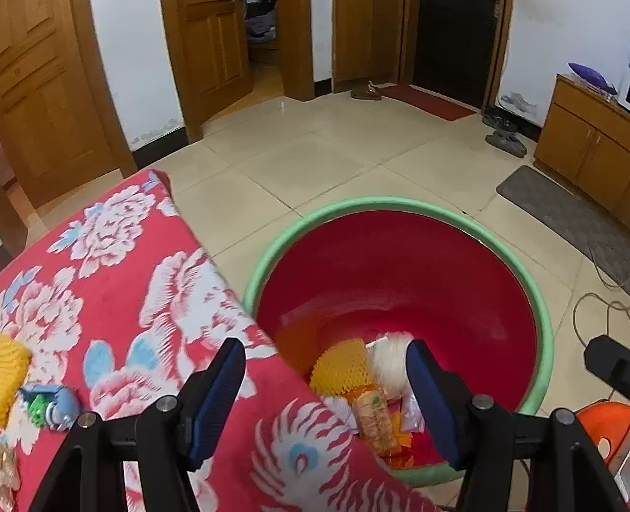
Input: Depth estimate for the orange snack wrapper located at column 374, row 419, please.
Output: The depth is 31.5 cm.
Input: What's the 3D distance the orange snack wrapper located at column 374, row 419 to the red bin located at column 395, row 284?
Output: Straight line: 16.6 cm.
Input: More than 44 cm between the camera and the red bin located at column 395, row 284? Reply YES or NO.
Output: NO
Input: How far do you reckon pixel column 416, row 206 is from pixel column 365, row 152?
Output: The distance is about 124.0 cm.
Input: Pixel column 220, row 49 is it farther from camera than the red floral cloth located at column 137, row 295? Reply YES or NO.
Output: YES
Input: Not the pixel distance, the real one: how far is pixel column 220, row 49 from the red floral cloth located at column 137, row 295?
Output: Straight line: 223.9 cm.
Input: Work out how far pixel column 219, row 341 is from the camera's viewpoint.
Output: 17.4 cm from the camera.
